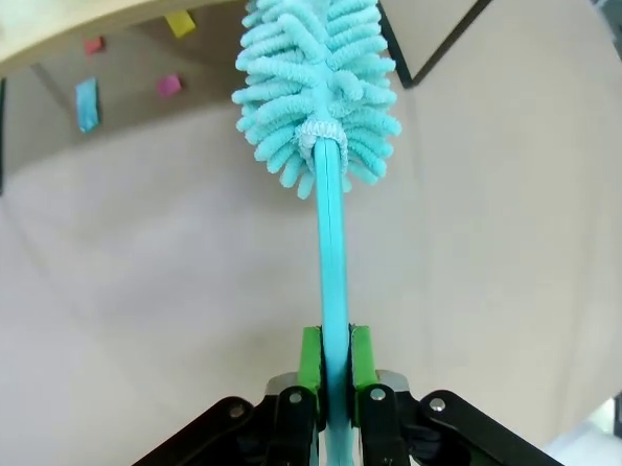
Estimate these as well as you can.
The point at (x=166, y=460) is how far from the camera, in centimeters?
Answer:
About 7.8 centimeters.
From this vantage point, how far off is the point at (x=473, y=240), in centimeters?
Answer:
About 32.1 centimeters.
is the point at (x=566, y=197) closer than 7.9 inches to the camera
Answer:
No.
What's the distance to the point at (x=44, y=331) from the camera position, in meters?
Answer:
About 0.261 meters.
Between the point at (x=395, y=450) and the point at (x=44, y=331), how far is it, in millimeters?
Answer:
About 311 millimeters.
